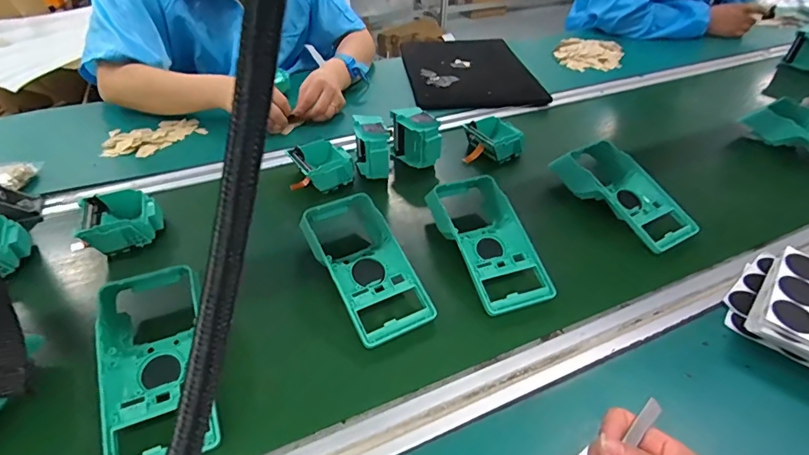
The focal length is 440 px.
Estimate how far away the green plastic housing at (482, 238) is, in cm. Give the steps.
Edge pixels: (455, 181), (524, 307)
Physical span ≈ 16.5 cm
Apparent span = √((524 - 455)² + (307 - 181)²) = 144 px
Distance from the camera = focal length × physical span / apparent span = 440 × 16.5 / 144 = 50.4 cm
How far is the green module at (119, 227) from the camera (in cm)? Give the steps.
Edge pixels: (76, 229), (163, 229)
Physical span ≈ 10.4 cm
Apparent span = 163 - 76 = 87 px
Distance from the camera = focal length × physical span / apparent span = 440 × 10.4 / 87 = 52.6 cm
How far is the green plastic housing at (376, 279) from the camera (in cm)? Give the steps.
Edge pixels: (330, 202), (403, 334)
Physical span ≈ 16.2 cm
Apparent span = √((403 - 330)² + (334 - 202)²) = 151 px
Distance from the camera = focal length × physical span / apparent span = 440 × 16.2 / 151 = 47.2 cm
